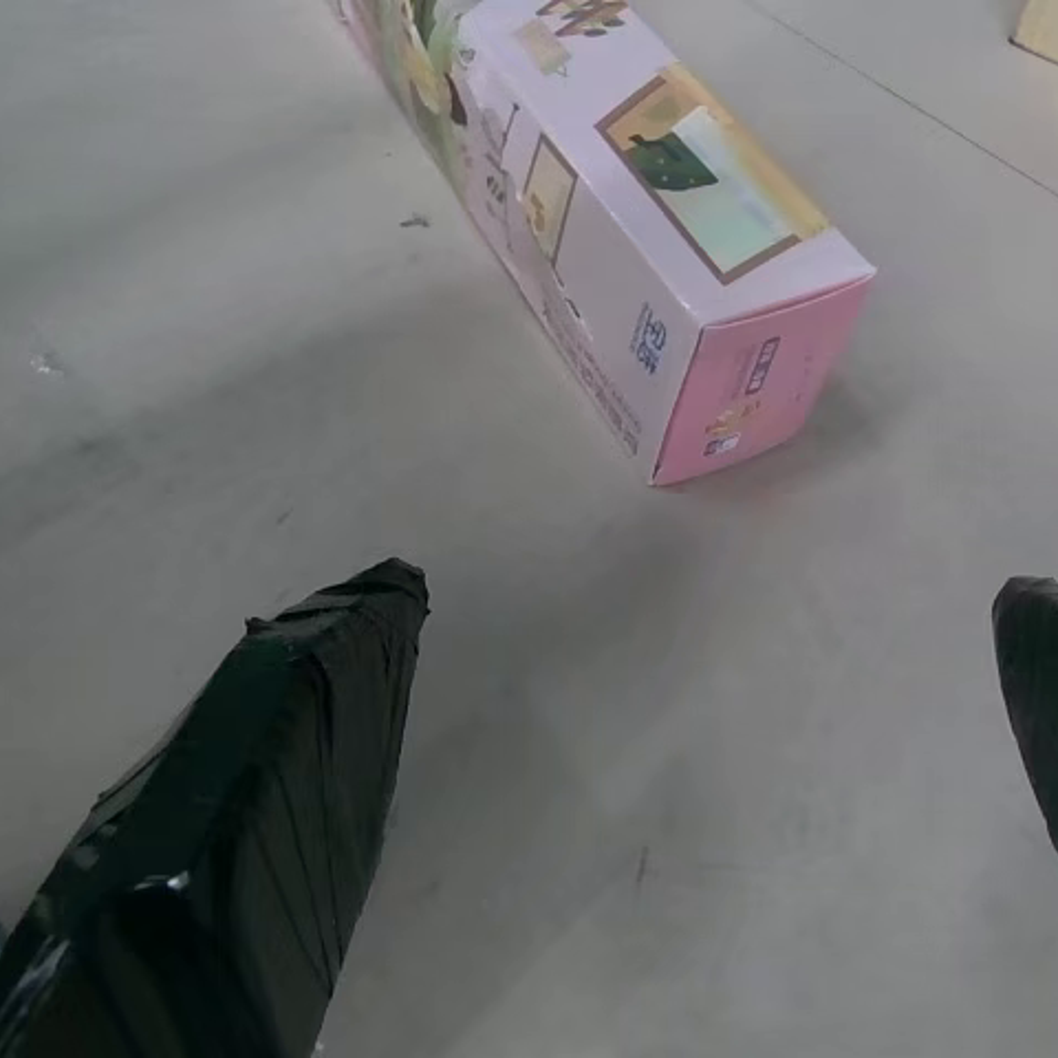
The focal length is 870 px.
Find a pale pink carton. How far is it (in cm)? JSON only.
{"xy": [688, 281], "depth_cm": 16.5}
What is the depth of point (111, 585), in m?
0.173
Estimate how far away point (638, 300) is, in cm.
17.7
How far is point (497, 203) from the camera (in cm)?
22.5
